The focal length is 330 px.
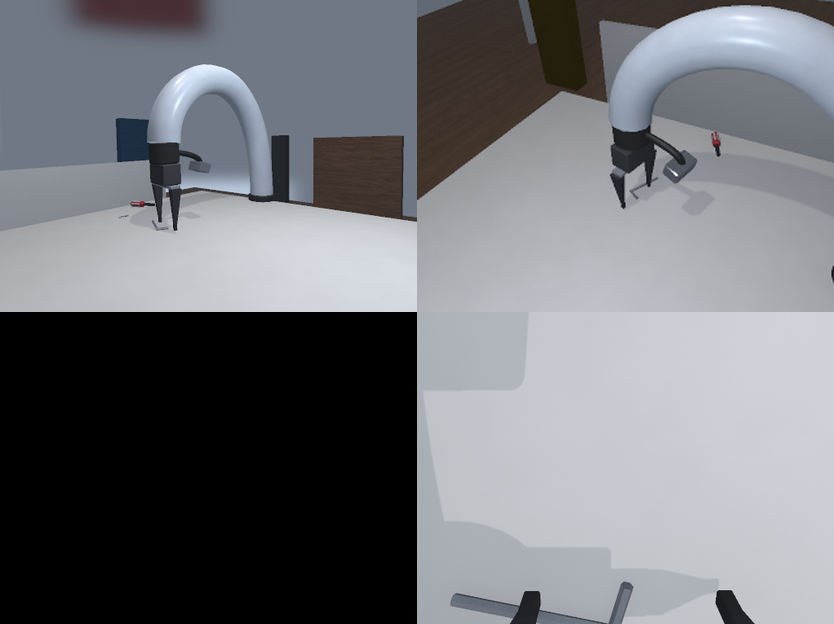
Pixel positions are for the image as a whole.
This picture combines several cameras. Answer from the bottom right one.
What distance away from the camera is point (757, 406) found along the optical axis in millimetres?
126

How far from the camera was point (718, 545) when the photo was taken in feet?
0.470

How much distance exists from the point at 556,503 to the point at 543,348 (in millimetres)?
58

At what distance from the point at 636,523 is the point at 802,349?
89 mm

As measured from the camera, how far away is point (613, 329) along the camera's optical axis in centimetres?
11.5

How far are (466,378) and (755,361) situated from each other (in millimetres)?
103

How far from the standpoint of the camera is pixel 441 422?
0.121 metres

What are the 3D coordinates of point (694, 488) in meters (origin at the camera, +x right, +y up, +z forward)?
(0.027, -0.008, 0.135)

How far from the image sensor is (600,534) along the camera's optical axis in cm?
13.8

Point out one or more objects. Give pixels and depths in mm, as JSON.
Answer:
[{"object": "hex key", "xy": [543, 615], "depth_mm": 144}]

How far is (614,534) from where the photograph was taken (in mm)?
139

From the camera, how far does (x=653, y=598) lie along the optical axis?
149 millimetres

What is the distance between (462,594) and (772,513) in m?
0.136

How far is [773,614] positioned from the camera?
6.13 inches

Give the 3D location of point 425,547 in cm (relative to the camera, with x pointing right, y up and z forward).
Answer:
(-8.3, -3.3, 13.5)
